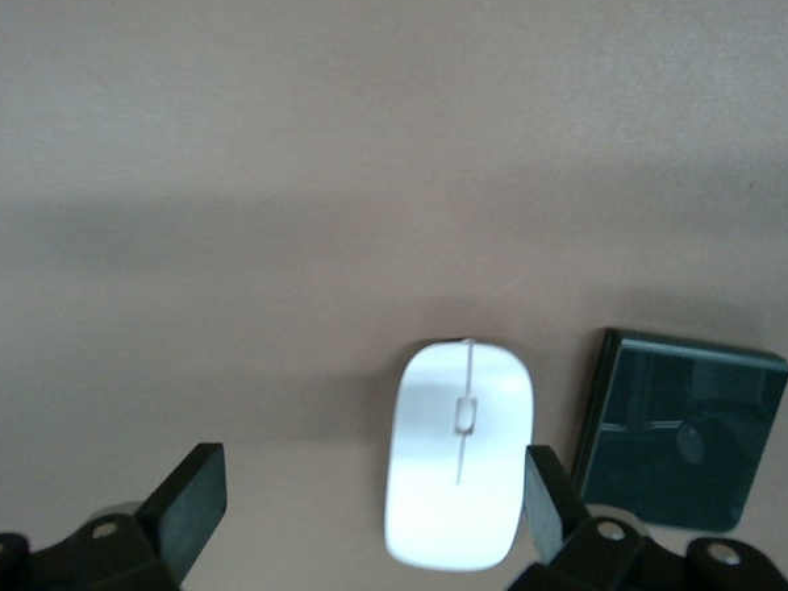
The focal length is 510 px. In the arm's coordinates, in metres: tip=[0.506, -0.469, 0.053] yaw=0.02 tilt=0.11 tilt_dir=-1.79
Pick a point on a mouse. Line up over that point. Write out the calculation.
Mouse: at (462, 425)
Where the gripper would land: (387, 391)
Error right in the image ≈ 0.033 m
Error up in the image ≈ -0.012 m
Image right, in the arm's axes = (cos(yaw), sin(yaw)) = (cos(0.02), sin(0.02)) = (1.000, 0.020)
Image up, in the arm's axes = (-sin(yaw), cos(yaw)) = (-0.020, 1.000)
Move = error right × image right + error up × image up = 0.033 × (1.000, 0.020) + (-0.012) × (-0.020, 1.000) = (0.033, -0.011) m
Goal = tip + move = (0.506, -0.469) + (0.033, -0.011) = (0.539, -0.480) m
Distance to move = √(0.033² + (-0.011)²) = 0.035 m
Lined up already (within 0.02 m)? 0.035 ≥ 0.02, so no
